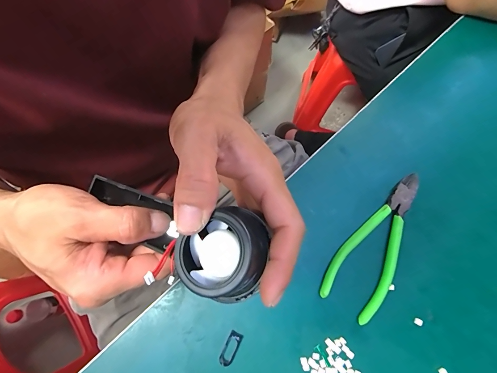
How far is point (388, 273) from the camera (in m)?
0.27
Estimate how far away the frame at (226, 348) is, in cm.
24.7
